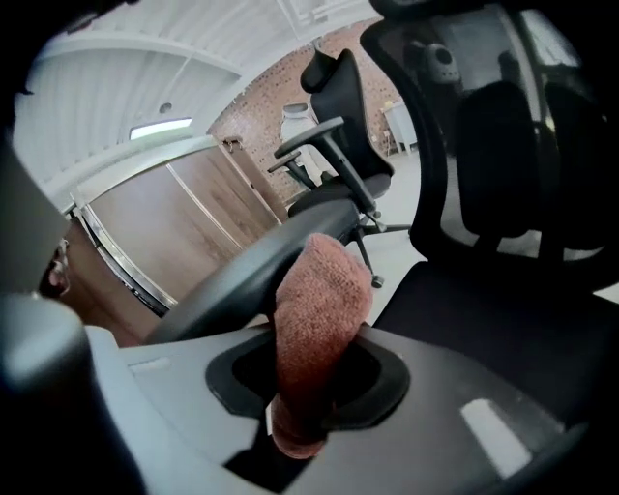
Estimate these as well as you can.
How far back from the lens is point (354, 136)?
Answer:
Approximately 0.551 metres.
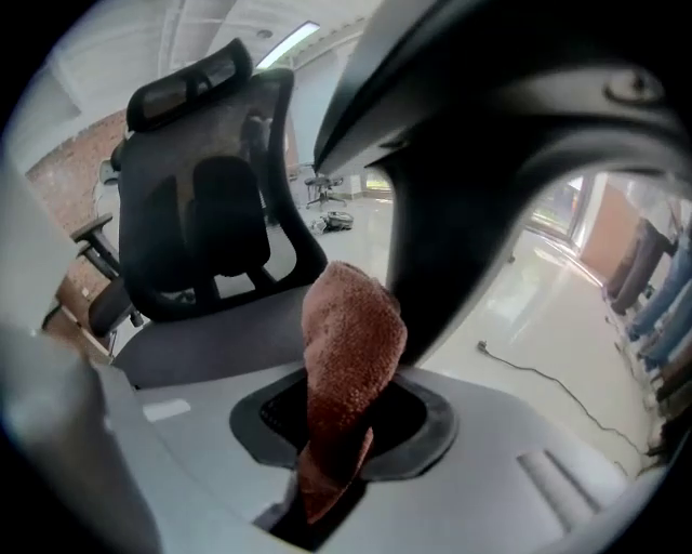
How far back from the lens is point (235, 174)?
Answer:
Approximately 0.231 metres.
